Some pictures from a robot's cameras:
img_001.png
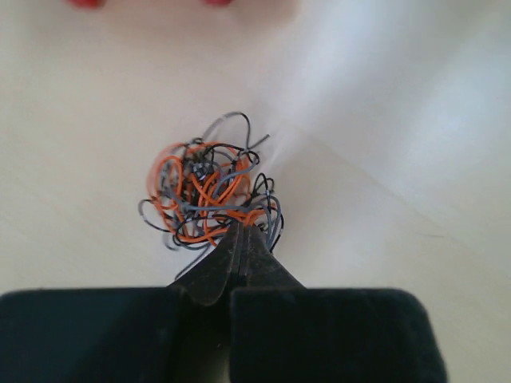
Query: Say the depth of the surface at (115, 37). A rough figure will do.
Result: Its depth is about 22 centimetres.
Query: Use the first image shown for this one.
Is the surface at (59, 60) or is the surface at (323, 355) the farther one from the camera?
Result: The surface at (59, 60) is further.
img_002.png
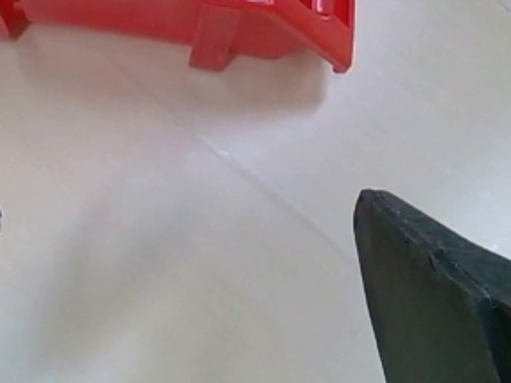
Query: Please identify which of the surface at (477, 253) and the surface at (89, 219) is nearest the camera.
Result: the surface at (477, 253)
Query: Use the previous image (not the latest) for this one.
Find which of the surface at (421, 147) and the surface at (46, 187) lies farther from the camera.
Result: The more distant is the surface at (46, 187).
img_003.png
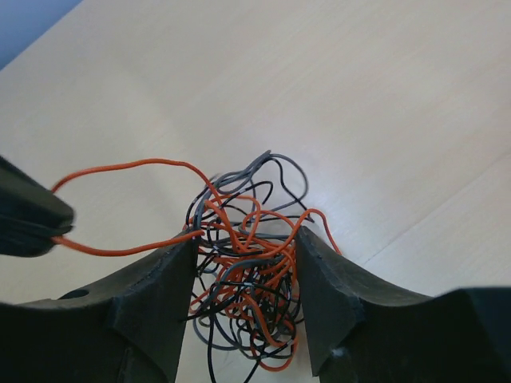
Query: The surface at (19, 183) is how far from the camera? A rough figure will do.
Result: Depth: 8 centimetres.
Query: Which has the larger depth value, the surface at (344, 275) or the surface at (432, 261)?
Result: It would be the surface at (432, 261).
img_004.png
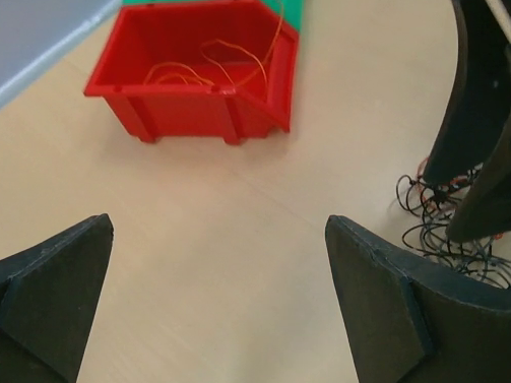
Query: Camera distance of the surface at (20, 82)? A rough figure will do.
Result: 49 centimetres or so.
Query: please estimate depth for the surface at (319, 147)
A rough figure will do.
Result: Its depth is about 37 centimetres.
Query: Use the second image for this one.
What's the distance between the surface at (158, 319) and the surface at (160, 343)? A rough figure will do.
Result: 1 centimetre or so.
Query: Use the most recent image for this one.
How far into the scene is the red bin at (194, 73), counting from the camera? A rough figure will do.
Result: Depth: 40 centimetres.
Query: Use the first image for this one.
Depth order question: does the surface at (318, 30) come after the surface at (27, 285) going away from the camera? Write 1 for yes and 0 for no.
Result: 0
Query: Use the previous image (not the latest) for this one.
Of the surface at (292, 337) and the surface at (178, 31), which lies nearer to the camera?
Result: The surface at (292, 337).
